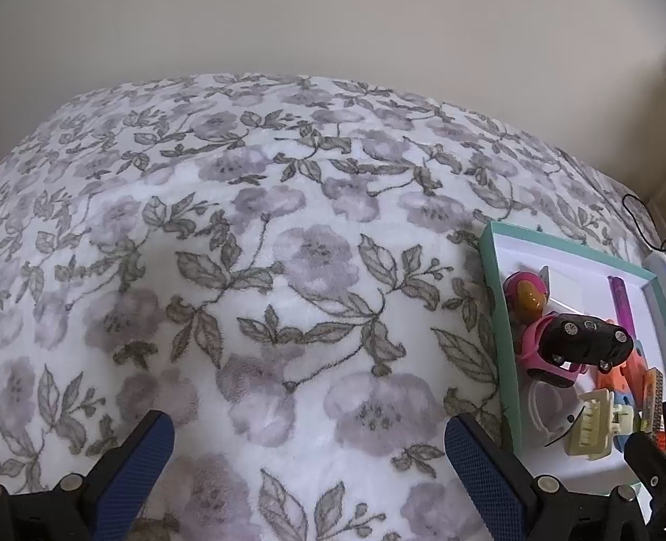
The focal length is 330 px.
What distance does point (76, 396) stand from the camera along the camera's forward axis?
173 millimetres

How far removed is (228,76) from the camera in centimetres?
48.6

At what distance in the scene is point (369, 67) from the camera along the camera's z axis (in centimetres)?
46.3

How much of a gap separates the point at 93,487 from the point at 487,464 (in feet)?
0.351

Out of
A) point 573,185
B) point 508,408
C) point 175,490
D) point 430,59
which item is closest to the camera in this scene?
point 175,490

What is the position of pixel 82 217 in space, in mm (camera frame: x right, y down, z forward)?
(-265, -68, 274)

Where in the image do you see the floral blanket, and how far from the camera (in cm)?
(248, 262), 25.2 cm

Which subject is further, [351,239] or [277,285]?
[351,239]

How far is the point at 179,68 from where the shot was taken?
0.497 metres

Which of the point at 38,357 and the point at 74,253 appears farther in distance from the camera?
the point at 74,253

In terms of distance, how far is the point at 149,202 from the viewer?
0.942ft

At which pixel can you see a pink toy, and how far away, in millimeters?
(540, 363), 177 millimeters

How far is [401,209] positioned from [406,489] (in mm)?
234

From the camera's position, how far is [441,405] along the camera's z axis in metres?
0.198

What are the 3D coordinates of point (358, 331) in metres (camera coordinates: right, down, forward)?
(0.018, 0.042, 0.226)

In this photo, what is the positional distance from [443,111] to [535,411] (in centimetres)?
43.2

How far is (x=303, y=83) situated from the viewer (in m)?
0.460

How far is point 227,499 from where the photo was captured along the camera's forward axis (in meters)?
0.151

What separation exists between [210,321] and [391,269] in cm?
14.4
